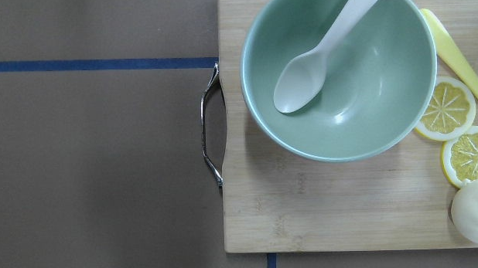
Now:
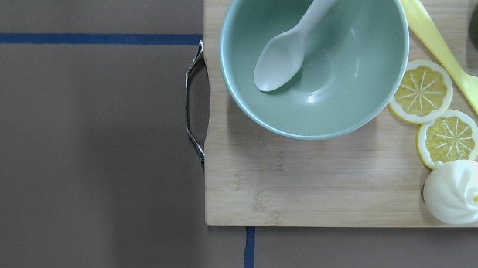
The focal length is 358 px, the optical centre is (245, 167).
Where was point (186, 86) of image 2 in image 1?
[201, 110]
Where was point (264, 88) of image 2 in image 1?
[284, 109]
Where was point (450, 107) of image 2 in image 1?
[474, 124]
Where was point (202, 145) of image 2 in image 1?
[219, 169]
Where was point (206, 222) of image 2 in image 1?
[226, 250]
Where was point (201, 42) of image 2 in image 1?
[216, 64]
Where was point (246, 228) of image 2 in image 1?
[267, 255]
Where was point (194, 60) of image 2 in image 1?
[209, 83]
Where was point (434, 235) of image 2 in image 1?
[463, 256]
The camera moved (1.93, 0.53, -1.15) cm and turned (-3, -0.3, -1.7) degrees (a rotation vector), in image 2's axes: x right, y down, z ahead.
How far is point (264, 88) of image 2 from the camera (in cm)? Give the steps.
Same point in image 1: (284, 109)
Lens distortion: small
Without the rotation = (284, 109) rotated by (3, 0.3, 1.7) degrees = (288, 91)
Disparity in x = 288 - 264 = 24 px
Pixels from centre = 288 - 245 = 43 px
Depth = (focal length * move right - pixels from centre * move ahead) / disparity = (358 * 1.93 - 43 * (-1.15)) / 24 = (690.94 - (-49.45)) / 24 = 740.39 / 24 = 30.8 cm
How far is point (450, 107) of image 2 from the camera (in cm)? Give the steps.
Same point in image 1: (474, 124)
Lens distortion: small
Without the rotation = (474, 124) rotated by (3, 0.3, 1.7) degrees = (480, 112)
Disparity in x = 480 - 450 = 30 px
Pixels from centre = 480 - 245 = 235 px
Depth = (focal length * move right - pixels from centre * move ahead) / disparity = (358 * 1.93 - 235 * (-1.15)) / 30 = (690.94 - (-270.25)) / 30 = 961.19 / 30 = 32.0 cm
